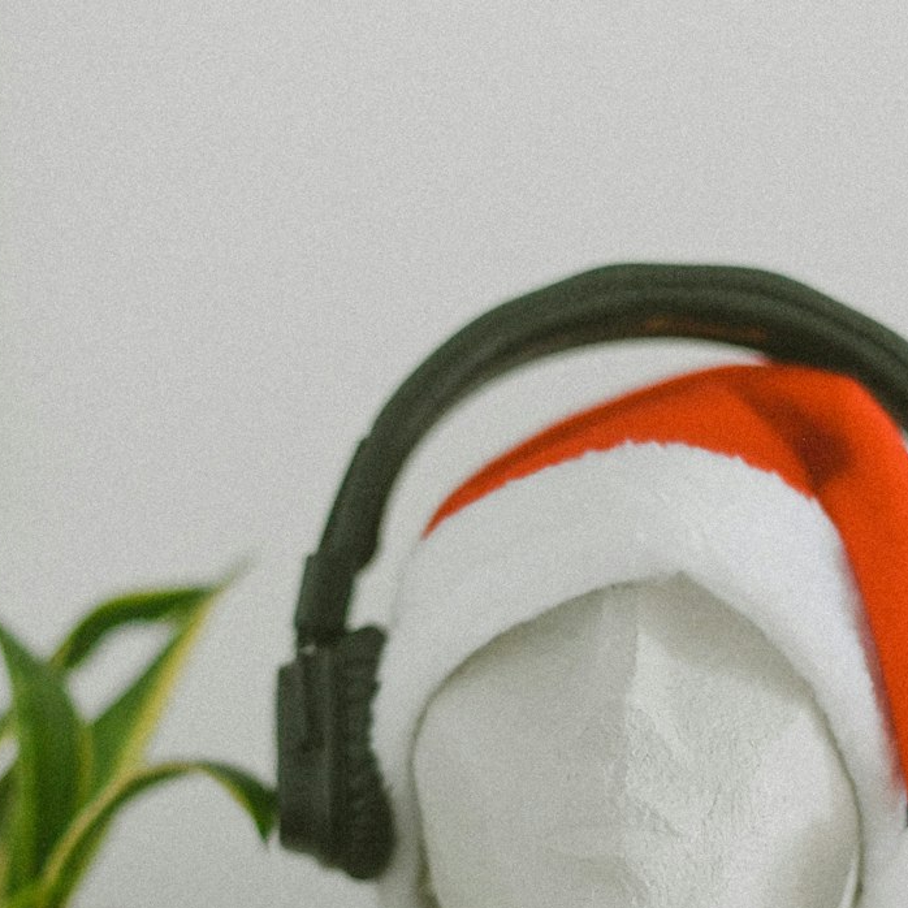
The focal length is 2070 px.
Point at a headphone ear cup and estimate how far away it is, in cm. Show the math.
Location: (333, 756)
Edges: (327, 644), (338, 867)
Span in the image = sqrt((338 - 327)**2 + (867 - 644)**2) = 223 px
Physical span ~ 7.7 cm
Depth = focal length * physical span / span in the image = 2070 * 7.7 / 223 = 71.5 cm
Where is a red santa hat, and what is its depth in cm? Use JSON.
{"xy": [813, 593], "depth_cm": 67.0}
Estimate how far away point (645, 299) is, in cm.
71.1
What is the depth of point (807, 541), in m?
0.675
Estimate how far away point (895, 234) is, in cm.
96.9
